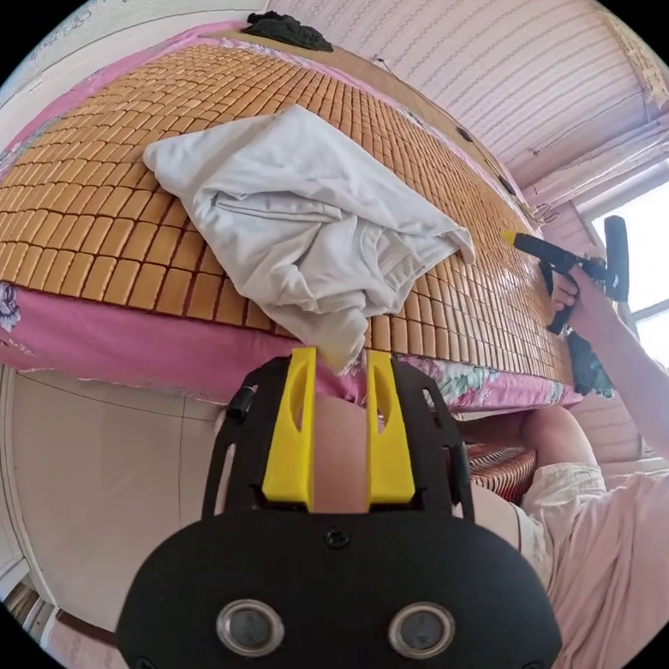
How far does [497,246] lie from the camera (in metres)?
0.666

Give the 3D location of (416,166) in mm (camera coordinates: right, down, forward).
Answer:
(221, -472, 558)

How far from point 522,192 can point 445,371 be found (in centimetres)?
280.4

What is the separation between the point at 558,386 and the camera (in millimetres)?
652

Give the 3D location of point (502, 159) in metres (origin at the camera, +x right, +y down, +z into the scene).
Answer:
(1.625, -1.776, 1.665)

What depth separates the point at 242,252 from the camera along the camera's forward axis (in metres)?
0.239

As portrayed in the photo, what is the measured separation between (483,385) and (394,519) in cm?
45.3

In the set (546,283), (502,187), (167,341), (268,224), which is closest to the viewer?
(167,341)

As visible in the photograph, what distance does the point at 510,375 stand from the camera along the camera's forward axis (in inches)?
17.83

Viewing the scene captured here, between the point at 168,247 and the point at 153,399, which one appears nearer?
the point at 168,247

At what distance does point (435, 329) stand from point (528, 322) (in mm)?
518

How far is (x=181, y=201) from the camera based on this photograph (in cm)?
24.1

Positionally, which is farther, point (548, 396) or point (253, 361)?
point (548, 396)

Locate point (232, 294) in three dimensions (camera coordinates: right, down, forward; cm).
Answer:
(-10.7, -4.3, 24.0)

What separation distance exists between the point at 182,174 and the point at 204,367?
0.246m

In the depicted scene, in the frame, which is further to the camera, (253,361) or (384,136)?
(384,136)

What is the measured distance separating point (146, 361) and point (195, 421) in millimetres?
551

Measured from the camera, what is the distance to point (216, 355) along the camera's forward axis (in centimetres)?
23.3

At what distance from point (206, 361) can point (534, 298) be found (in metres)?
1.043

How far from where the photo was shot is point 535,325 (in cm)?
64.7

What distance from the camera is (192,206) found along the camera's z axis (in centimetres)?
22.8

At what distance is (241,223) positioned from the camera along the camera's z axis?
0.823ft

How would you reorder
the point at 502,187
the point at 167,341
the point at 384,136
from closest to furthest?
the point at 167,341 < the point at 384,136 < the point at 502,187
